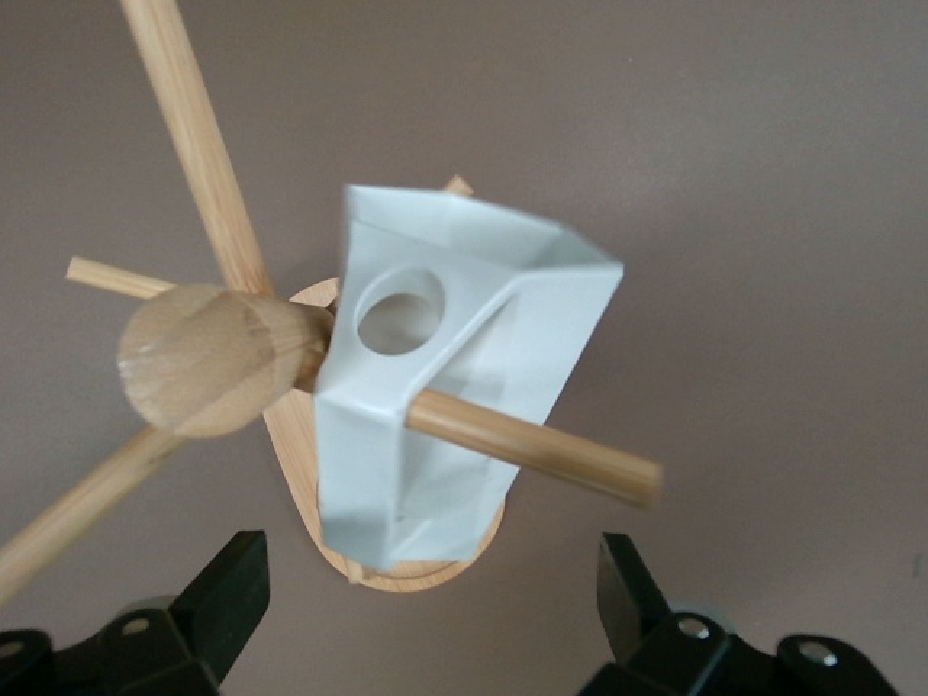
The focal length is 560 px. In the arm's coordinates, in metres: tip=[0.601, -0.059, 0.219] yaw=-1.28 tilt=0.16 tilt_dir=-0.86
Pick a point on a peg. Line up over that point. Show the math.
Peg: at (540, 451)
Spot straight below the gripper: (431, 559)
Error right in the picture ≈ 0.017 m
Error up in the picture ≈ 0.044 m
Picture right, in the arm's axes = (cos(yaw), sin(yaw)) = (cos(-1.28), sin(-1.28)) = (0.287, -0.958)
Picture up, in the arm's axes = (-sin(yaw), cos(yaw)) = (0.958, 0.287)
Move = error right × picture right + error up × picture up = 0.017 × (0.287, -0.958) + 0.044 × (0.958, 0.287) = (0.047, -0.004) m
New position = tip + move = (0.601, -0.059) + (0.047, -0.004) = (0.648, -0.063) m
Length of the move = √(0.047² + (-0.004)²) = 0.047 m
Lined up to begin with (within 0.02 m)? 0.047 ≥ 0.02, so no
